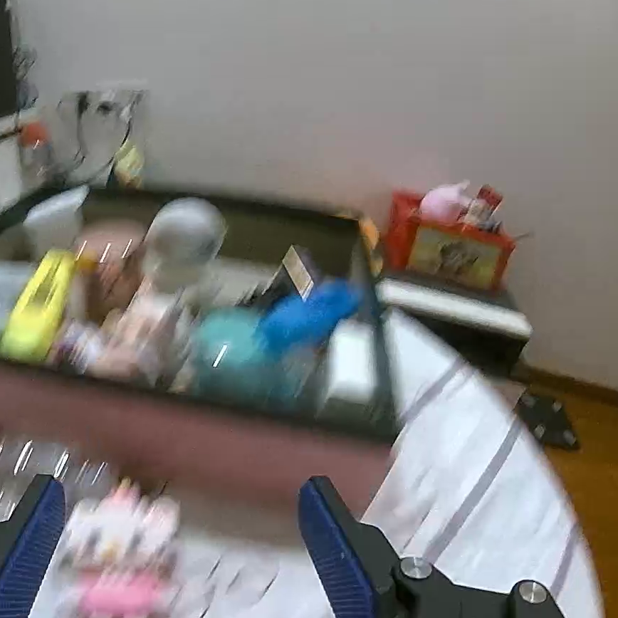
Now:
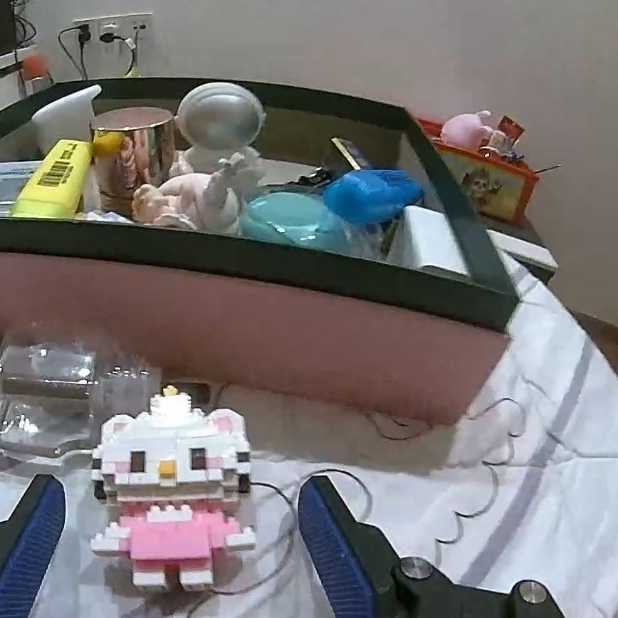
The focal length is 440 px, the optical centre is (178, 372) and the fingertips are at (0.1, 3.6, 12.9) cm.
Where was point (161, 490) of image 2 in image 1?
[111, 559]
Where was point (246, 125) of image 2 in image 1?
[206, 248]
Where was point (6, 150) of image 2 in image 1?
[2, 249]
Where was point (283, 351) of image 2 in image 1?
[211, 460]
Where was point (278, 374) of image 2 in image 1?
[209, 476]
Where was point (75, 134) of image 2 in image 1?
[61, 243]
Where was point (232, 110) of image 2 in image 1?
[194, 237]
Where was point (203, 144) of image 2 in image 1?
[169, 262]
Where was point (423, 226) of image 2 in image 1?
[346, 347]
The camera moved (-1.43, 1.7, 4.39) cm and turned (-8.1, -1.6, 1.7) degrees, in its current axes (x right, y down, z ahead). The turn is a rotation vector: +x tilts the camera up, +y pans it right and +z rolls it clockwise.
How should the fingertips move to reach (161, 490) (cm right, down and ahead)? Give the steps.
In image 1: (111, 559)
Lens distortion: too large to triangulate
Depth by eye: about 10.4 cm
Right of the camera = (x - centre x) * depth / focal length = (161 - 178) * 10.4 / 440 = -0.4 cm
Down from the camera = (y - centre y) * depth / focal length = (490 - 372) * 10.4 / 440 = 2.8 cm
From the fingertips = (right, down, depth) - fingertips = (-0.4, 2.8, 10.4) - (0.1, 3.6, 12.9) = (-0.5, -0.8, -2.5) cm
Between the fingers? maybe
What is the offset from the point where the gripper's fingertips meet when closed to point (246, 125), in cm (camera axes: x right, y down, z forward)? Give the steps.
In image 1: (206, 248)
Lens distortion: too large to triangulate
Depth by eye: about 20.8 cm
Right of the camera: about 3.7 cm
Down from the camera: about -13.3 cm
From the fingertips = (right, down, depth) - fingertips = (3.7, -13.3, 20.8) - (0.1, 3.6, 12.9) = (3.6, -16.9, 7.9) cm
Between the fingers? no
